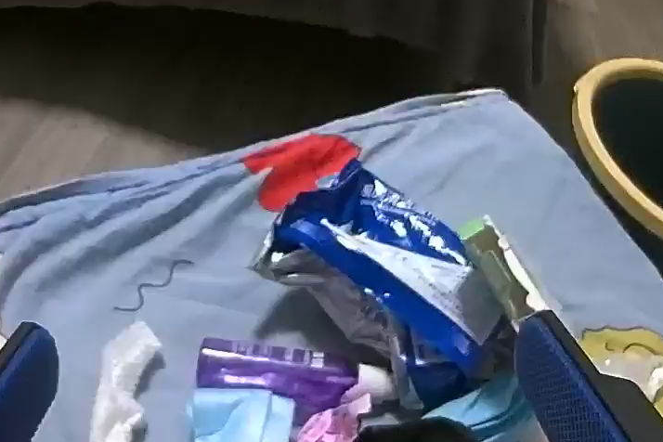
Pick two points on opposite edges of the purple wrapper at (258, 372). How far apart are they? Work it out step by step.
Actual span ≈ 8.3 cm
Edge pixels: (198, 358), (344, 394)
Span in pixels = √((344 − 198)² + (394 − 358)²) = 150 px
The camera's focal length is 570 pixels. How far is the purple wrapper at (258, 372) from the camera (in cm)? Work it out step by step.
Depth = focal length × actual span / span in pixels = 570 × 8.3 / 150 = 31.5 cm
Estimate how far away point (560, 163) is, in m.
0.44
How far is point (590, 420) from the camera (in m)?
0.08
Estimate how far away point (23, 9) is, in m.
1.05
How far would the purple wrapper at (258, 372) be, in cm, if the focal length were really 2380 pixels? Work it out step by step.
Depth = focal length × actual span / span in pixels = 2380 × 8.3 / 150 = 131.7 cm
